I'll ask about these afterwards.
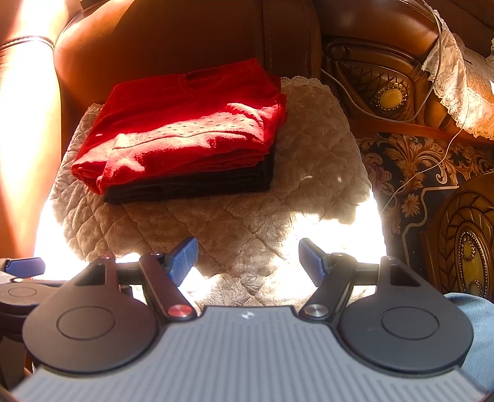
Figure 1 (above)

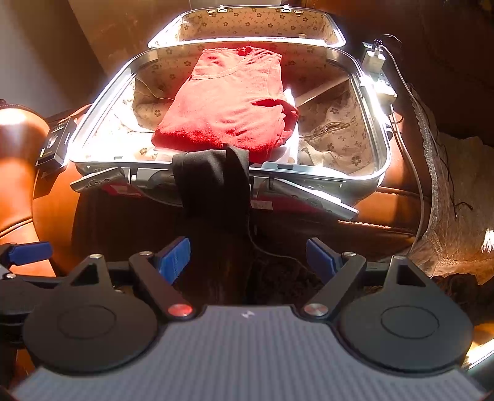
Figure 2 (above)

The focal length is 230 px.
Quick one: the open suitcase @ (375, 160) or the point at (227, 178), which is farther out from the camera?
The open suitcase @ (375, 160).
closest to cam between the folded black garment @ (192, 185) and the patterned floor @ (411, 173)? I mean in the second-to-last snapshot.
The folded black garment.
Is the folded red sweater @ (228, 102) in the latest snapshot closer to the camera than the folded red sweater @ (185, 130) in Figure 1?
No.
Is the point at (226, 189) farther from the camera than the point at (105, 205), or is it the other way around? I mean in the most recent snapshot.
The point at (105, 205).
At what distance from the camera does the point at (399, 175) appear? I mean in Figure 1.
69.3 cm.
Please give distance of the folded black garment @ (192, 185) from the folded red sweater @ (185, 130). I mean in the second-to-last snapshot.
6.1 cm.
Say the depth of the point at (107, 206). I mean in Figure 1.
26.2 cm.
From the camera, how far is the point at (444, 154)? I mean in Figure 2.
47.9 cm.
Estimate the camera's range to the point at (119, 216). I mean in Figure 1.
25.3 cm.
